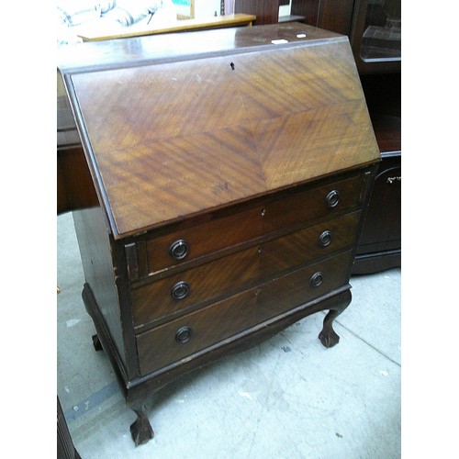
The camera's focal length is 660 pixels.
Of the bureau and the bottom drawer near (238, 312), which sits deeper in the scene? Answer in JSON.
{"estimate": "bottom drawer"}
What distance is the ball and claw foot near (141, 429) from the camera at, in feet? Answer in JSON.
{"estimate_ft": 6.2}
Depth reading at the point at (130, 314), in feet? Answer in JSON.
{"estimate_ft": 5.3}
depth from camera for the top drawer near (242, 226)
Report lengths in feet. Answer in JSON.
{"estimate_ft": 5.5}
